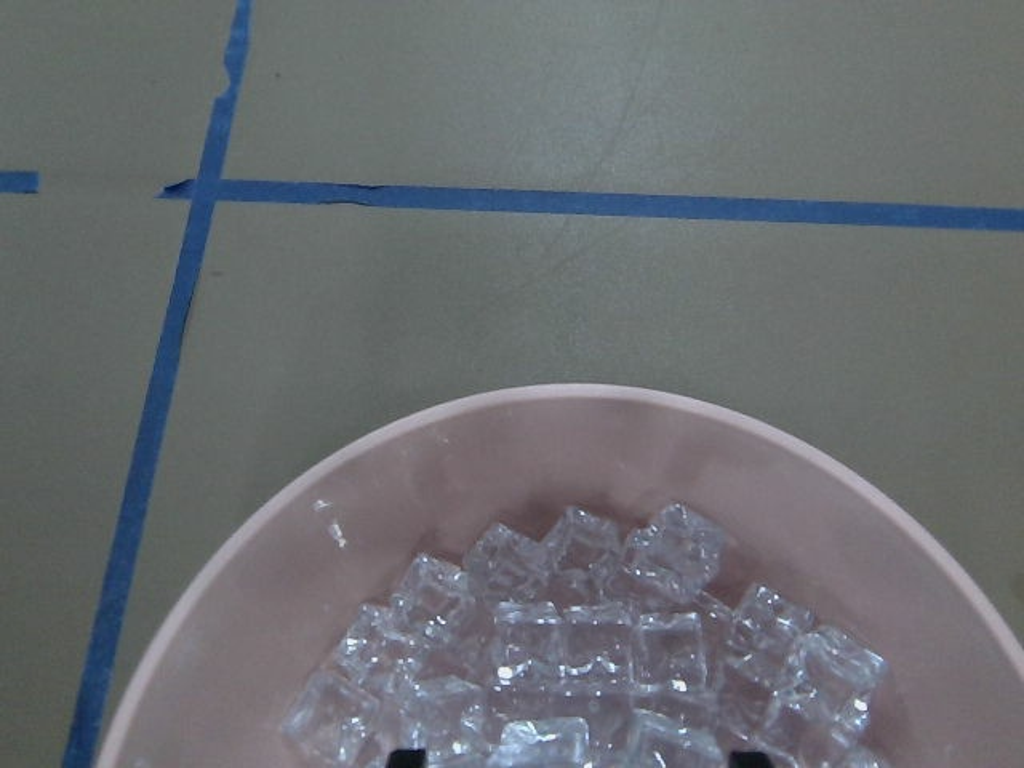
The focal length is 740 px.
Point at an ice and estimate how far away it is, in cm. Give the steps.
Pixel: (328, 720)
Edge pixels: (296, 701), (364, 740)
Span in the image = √((364 - 296)² + (740 - 701)²) = 78 px
True span ≈ 2.2 cm
Depth = focal length · true span / span in the image = 740 · 2.2 / 78 = 20.9 cm
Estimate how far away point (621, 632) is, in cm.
21.2
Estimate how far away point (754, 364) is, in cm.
27.9
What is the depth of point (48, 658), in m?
0.25
